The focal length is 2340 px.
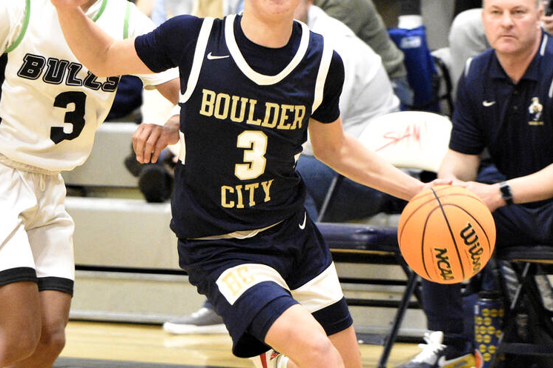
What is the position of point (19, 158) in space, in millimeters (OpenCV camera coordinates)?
(-805, -79, 7342)

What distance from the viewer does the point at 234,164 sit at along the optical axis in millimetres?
6848

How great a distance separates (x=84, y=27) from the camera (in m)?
6.82

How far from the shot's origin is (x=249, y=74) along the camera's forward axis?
678 cm

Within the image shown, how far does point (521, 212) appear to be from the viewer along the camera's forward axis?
1057 cm

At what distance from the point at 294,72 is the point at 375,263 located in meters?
5.70

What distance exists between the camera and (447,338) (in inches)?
428

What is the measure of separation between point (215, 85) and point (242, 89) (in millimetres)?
83

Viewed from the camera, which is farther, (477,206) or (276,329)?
(477,206)

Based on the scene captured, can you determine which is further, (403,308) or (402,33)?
(402,33)

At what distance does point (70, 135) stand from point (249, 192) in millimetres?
842

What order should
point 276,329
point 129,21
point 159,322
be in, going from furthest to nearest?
point 159,322 > point 129,21 > point 276,329

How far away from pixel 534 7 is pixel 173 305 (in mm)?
3917

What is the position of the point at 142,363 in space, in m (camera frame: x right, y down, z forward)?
(-0.65, 0.87, 11.30)

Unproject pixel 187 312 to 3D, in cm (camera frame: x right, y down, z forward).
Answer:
(-53, 76, 1381)

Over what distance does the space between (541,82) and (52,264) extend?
3.91 metres

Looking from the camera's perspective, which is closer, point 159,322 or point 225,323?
point 225,323

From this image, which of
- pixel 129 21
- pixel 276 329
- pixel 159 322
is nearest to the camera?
pixel 276 329

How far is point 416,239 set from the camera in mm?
7858

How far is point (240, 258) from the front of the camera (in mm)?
6821

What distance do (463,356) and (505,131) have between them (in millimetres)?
1073

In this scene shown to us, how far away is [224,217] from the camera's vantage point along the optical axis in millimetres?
6903

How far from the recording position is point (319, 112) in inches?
281
